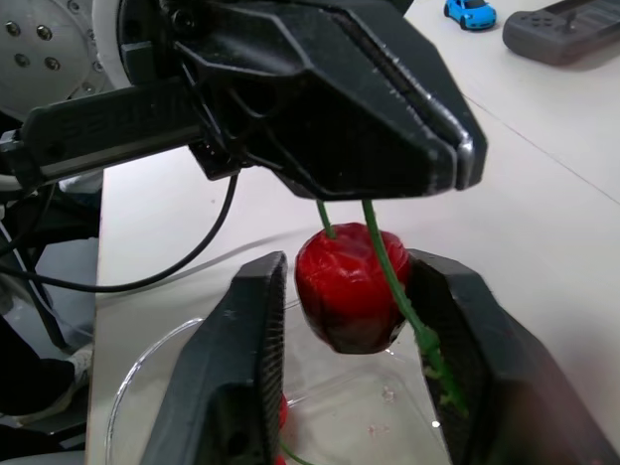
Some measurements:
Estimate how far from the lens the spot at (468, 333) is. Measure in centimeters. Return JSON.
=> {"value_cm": 6.3}
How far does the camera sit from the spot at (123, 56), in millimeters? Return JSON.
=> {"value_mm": 117}
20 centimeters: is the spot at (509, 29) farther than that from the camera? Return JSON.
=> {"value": true}
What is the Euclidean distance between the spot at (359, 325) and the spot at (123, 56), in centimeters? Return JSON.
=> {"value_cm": 10.5}
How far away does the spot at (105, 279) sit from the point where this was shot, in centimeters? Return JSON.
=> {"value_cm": 31.0}
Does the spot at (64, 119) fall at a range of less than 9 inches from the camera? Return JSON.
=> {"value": true}
